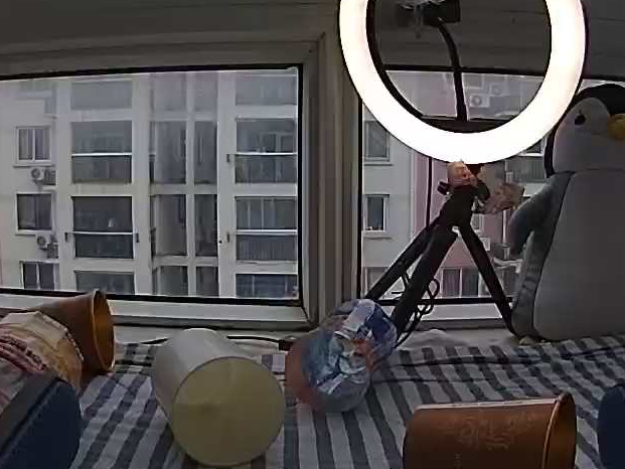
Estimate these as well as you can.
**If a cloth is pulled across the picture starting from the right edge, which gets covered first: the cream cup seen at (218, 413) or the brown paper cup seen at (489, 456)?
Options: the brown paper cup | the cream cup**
the brown paper cup

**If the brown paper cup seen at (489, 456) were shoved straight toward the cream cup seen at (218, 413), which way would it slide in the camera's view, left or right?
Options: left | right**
left

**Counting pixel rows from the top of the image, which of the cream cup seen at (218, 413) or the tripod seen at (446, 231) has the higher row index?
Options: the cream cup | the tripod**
the cream cup

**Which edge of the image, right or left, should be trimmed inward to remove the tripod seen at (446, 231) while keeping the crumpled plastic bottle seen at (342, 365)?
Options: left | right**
right

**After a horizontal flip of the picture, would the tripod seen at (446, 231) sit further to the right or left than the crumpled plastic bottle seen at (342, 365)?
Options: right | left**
left

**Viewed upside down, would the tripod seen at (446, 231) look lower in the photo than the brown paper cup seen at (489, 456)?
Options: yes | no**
yes

